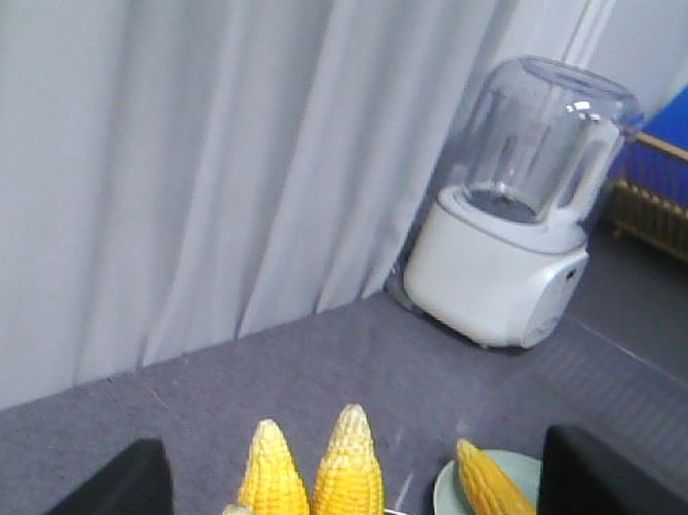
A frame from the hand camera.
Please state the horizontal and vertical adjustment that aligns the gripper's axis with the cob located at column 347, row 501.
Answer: Left: 0.1 centimeters and down: 18.2 centimeters.
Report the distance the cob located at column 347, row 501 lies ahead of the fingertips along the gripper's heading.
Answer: About 23.2 centimeters.
